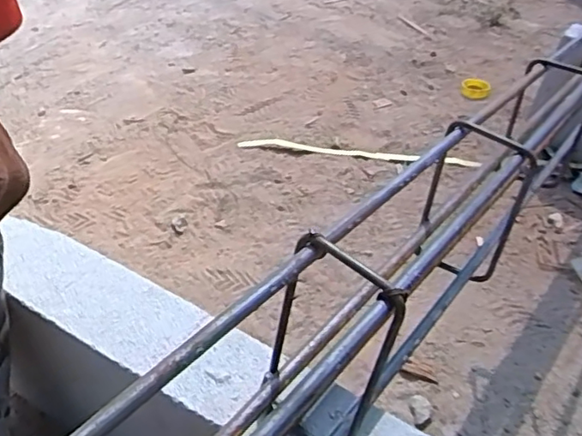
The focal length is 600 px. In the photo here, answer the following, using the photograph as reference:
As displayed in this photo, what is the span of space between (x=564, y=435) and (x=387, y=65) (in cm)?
89.5

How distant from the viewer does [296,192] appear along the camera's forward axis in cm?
92.2

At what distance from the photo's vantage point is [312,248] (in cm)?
33.0

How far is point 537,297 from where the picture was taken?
2.562 feet

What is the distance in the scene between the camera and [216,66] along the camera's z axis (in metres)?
1.237

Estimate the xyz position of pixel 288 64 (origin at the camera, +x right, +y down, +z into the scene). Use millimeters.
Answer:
(-5, -329, 1274)

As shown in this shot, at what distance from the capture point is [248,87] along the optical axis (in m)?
1.191

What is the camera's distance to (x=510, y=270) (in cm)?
82.1

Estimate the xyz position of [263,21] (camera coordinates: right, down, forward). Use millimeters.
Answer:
(-67, -481, 1456)

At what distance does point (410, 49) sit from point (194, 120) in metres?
0.580

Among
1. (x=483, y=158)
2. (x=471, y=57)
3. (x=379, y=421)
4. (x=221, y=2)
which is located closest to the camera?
(x=379, y=421)

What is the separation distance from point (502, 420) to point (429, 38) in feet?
3.418

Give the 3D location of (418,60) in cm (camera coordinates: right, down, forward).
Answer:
(28.9, -35.7, 133.9)

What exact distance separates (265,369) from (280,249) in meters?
0.405

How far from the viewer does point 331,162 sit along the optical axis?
1.000 m

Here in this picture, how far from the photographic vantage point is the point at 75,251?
1.630 feet

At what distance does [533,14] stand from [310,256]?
5.052 feet

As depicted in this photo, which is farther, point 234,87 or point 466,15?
point 466,15

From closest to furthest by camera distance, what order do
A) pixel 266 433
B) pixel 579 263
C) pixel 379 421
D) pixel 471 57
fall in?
pixel 266 433 < pixel 379 421 < pixel 579 263 < pixel 471 57

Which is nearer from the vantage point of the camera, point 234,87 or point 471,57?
point 234,87

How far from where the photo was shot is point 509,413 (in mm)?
639

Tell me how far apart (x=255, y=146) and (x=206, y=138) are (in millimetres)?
89
